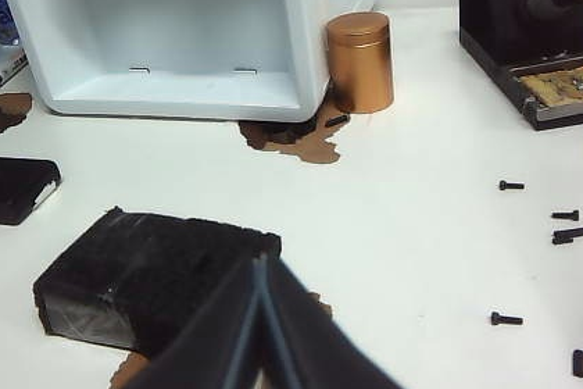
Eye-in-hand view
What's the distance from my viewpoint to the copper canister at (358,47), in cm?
44.8 cm.

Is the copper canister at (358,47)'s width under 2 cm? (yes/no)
No.

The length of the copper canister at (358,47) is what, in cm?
7.3 cm.

